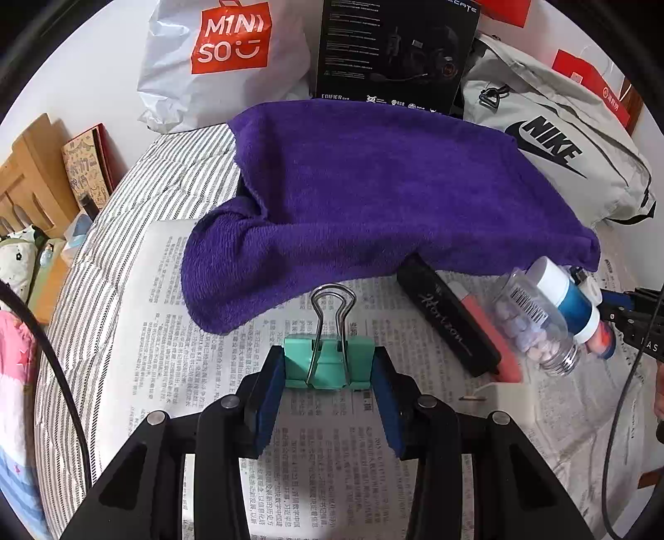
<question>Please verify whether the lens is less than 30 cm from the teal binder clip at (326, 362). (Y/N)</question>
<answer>Y</answer>
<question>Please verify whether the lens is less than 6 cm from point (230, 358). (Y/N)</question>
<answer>N</answer>
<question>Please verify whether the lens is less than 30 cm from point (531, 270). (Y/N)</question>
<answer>Y</answer>
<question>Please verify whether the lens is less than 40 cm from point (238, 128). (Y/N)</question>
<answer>Y</answer>
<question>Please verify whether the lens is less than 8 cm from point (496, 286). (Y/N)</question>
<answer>N</answer>
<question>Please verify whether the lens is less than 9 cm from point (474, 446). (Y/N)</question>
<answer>Y</answer>
